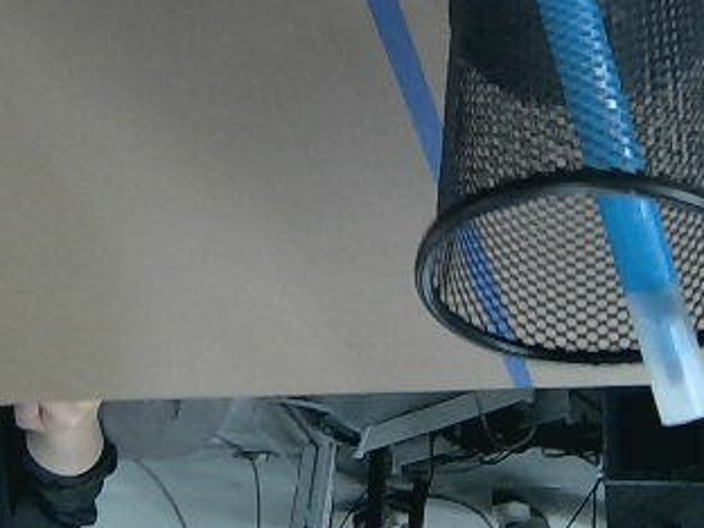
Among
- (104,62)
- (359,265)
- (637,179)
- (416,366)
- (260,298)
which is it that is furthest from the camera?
(416,366)

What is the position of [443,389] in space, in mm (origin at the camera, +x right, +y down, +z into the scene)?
(48, 66, 556)

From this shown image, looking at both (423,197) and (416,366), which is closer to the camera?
(423,197)

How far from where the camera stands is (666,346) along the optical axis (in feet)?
0.88

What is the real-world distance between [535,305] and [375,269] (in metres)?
0.16

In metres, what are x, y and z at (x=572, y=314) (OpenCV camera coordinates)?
(0.066, 0.015, 0.313)

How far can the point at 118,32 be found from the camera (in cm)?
34.9

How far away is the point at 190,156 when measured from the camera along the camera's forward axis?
0.41m

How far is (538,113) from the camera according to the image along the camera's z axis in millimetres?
258

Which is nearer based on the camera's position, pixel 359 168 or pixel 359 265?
pixel 359 168

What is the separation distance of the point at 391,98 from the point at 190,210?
118 millimetres

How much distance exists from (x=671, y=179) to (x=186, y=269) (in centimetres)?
28.5

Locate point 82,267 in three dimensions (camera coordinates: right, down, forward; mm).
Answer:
(-124, 1, 489)

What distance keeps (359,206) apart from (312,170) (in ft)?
0.10

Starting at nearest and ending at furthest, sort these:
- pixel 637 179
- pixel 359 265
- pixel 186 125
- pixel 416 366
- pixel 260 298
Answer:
pixel 637 179
pixel 186 125
pixel 359 265
pixel 260 298
pixel 416 366

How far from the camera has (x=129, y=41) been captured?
0.35m

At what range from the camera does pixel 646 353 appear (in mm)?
274

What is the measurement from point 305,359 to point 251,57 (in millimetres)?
228

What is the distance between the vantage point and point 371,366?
54.5 centimetres

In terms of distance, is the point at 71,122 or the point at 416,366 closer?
the point at 71,122

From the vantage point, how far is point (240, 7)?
33.1 centimetres

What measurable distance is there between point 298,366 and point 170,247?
4.74 inches

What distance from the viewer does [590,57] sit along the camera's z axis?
0.852ft
